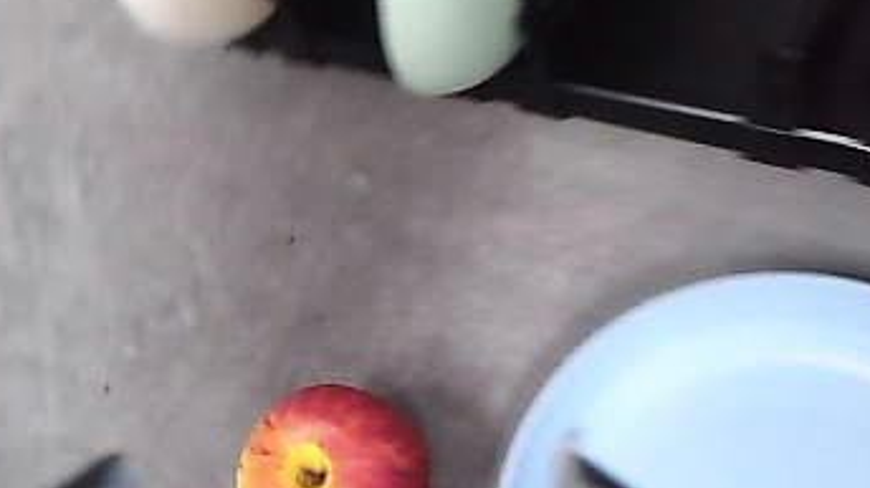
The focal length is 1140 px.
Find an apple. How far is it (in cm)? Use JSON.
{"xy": [335, 461], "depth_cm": 43.2}
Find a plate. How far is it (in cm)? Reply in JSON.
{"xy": [828, 428], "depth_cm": 41.4}
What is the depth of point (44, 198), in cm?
64.6
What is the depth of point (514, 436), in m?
0.47
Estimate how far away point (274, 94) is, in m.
0.60
